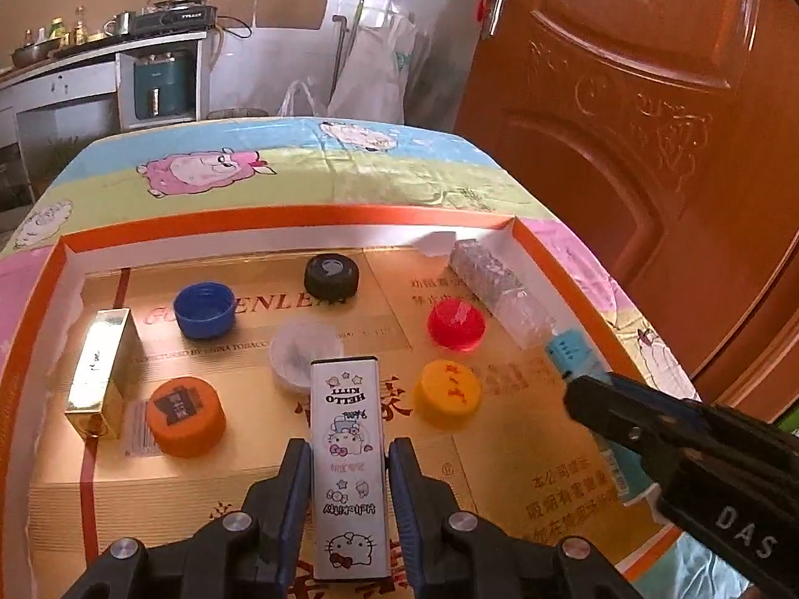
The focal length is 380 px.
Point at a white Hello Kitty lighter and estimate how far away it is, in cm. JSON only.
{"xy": [346, 417], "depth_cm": 12.6}
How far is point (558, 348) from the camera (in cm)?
14.8
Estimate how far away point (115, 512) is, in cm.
10.8
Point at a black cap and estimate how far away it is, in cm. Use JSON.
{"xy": [329, 273], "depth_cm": 19.6}
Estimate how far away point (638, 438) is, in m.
0.102
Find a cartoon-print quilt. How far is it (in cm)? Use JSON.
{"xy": [299, 159], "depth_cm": 32.6}
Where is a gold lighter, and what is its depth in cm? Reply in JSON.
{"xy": [94, 409], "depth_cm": 11.5}
